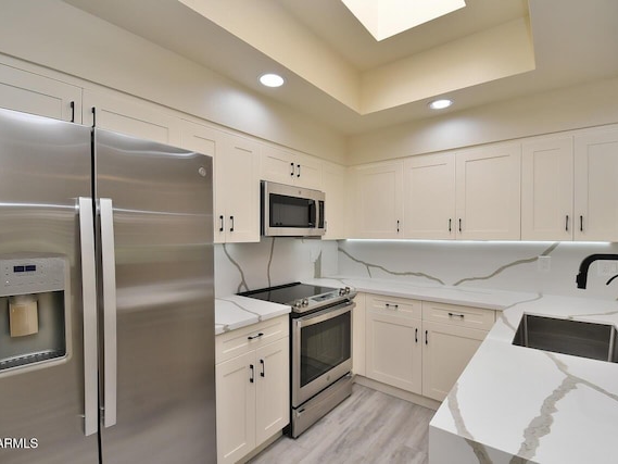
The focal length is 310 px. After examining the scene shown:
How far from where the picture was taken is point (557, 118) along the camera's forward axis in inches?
90.8

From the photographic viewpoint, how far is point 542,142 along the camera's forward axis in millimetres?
2376

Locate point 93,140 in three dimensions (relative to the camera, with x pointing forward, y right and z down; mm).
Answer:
(1072, -734, -311)

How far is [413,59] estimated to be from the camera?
245 centimetres

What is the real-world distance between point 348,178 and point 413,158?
72cm

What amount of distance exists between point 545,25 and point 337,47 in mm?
1294

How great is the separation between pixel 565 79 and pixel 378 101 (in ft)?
4.17

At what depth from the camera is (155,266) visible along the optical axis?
1.26 m

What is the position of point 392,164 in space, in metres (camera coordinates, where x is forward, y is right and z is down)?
(3.09, 0.82, -0.66)

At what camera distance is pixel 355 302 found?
289cm

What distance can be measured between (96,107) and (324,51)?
1.56 meters

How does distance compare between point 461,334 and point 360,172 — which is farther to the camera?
point 360,172

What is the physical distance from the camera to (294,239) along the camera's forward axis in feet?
10.4

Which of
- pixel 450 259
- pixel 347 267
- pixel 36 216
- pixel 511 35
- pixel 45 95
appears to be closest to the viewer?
pixel 36 216

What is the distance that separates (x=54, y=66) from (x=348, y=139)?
2.54m

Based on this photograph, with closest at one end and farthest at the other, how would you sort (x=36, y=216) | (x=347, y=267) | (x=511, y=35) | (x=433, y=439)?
1. (x=433, y=439)
2. (x=36, y=216)
3. (x=511, y=35)
4. (x=347, y=267)

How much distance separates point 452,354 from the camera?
7.99 ft

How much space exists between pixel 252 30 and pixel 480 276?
264 cm

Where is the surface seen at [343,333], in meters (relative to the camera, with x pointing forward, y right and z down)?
(2.72, 0.30, 0.87)

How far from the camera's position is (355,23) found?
82.4 inches

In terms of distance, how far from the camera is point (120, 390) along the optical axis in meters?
1.15

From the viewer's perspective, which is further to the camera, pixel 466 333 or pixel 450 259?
pixel 450 259
